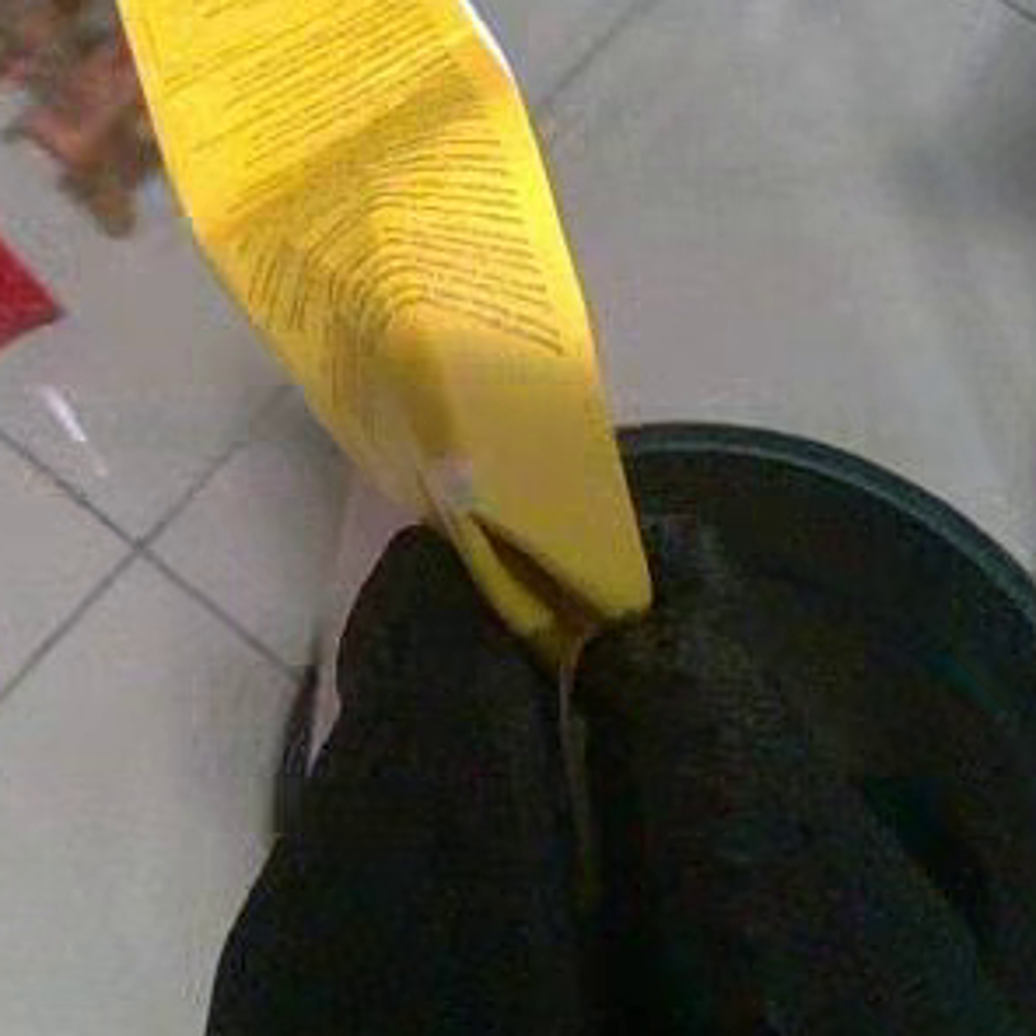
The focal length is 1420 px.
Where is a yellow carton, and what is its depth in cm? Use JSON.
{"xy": [330, 145], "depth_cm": 13.1}
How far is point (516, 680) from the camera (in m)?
0.076
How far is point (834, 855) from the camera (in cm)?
6.6
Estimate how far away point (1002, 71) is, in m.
0.785
